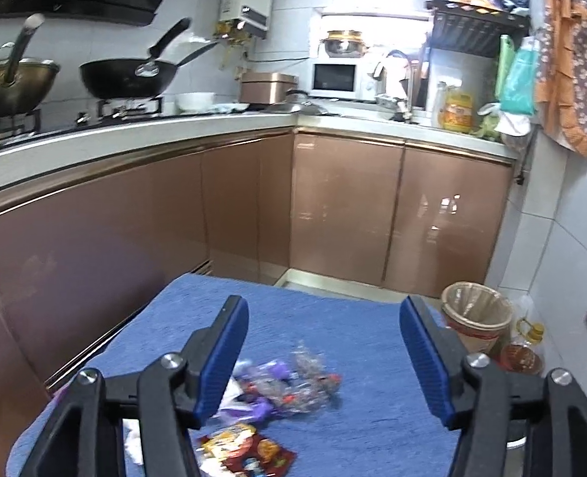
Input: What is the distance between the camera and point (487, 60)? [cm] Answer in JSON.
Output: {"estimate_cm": 120.9}
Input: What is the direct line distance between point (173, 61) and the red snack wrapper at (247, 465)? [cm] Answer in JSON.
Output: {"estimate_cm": 146.3}
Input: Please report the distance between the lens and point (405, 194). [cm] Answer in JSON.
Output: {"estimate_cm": 115.1}
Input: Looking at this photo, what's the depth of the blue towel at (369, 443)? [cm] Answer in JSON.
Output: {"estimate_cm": 32.8}
